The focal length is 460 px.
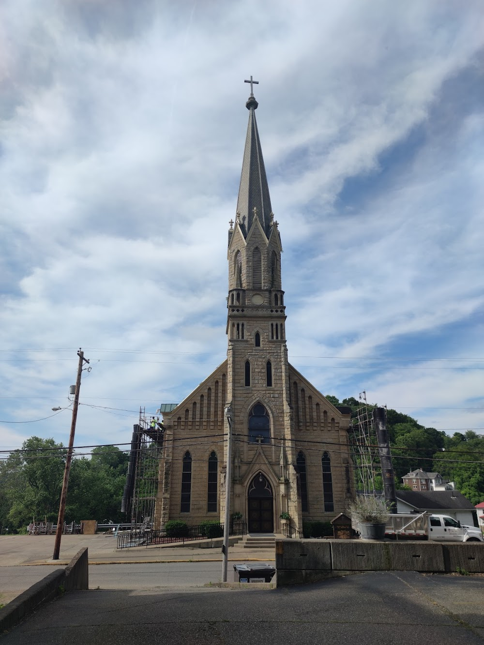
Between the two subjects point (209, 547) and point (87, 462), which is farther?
point (87, 462)

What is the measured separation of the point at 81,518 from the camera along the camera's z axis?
5716 cm

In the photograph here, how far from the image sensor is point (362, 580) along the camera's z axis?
9.67 m

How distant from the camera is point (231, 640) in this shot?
6.36 m

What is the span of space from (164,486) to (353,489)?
1334 cm

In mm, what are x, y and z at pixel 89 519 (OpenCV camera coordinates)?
(-18429, 23908, 55188)

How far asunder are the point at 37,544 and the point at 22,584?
19046mm

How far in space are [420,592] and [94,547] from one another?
83.1ft

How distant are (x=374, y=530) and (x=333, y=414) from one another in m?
22.3

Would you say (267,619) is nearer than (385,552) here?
Yes

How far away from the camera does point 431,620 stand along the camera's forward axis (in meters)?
7.12

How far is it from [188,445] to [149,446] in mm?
15462

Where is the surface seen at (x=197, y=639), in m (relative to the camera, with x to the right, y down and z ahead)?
(-0.62, 4.46, 6.40)

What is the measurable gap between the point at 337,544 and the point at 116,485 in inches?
2556

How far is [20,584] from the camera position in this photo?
50.3ft

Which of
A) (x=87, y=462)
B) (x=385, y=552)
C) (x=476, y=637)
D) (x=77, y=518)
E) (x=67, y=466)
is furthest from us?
(x=87, y=462)

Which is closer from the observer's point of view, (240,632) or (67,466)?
(240,632)

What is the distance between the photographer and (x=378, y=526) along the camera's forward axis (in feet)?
39.7

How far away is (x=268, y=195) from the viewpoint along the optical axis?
139 feet

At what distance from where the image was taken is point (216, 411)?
33.9m

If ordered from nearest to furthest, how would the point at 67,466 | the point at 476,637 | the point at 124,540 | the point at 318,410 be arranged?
the point at 476,637, the point at 67,466, the point at 124,540, the point at 318,410

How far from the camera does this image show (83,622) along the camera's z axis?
293 inches

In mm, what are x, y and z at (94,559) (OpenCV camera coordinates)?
(-7441, 11910, 22938)
